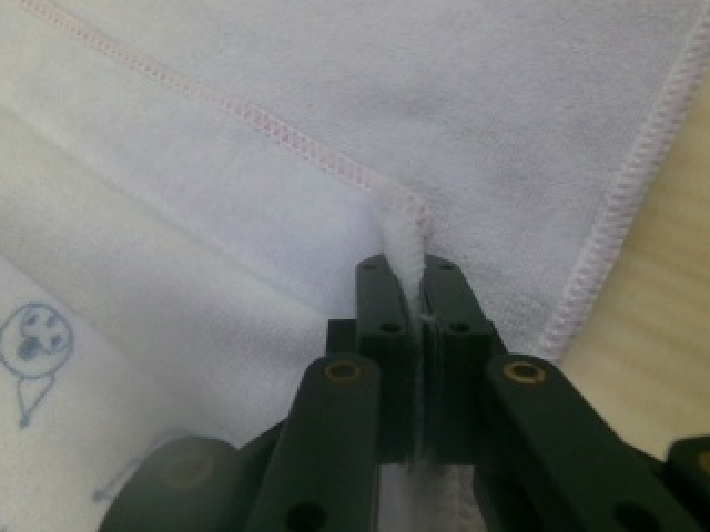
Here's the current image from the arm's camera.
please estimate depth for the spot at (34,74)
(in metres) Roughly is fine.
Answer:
Roughly 0.18m from the viewpoint.
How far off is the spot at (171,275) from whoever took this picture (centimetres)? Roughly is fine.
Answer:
It's 12cm away.
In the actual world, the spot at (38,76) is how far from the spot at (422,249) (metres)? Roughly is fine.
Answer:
The distance is about 0.16m.
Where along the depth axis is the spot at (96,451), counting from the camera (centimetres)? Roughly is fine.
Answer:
About 10cm.
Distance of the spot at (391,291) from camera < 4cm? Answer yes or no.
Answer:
No.
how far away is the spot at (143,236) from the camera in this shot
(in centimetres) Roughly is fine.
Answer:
Roughly 13cm from the viewpoint.
